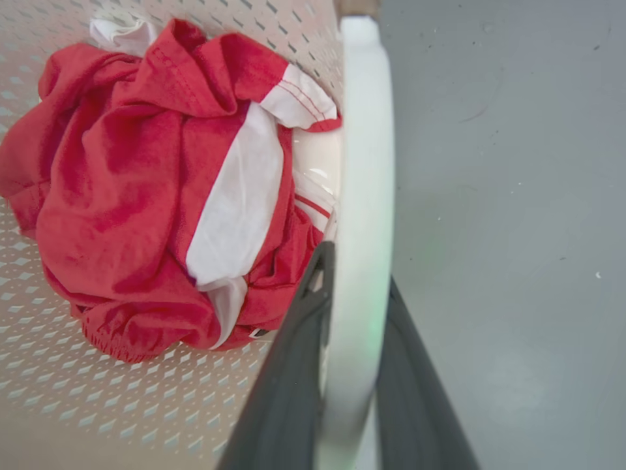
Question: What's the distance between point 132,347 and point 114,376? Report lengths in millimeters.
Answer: It comes to 24 millimeters.

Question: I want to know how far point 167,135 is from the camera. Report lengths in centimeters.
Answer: Maybe 20.1 centimeters.

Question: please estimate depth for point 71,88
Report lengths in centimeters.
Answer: The depth is 20.8 centimeters.

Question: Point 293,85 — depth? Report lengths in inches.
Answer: 7.8 inches from the camera.

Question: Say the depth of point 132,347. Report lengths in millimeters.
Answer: About 210 millimeters.

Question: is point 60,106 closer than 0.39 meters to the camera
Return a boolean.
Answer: true

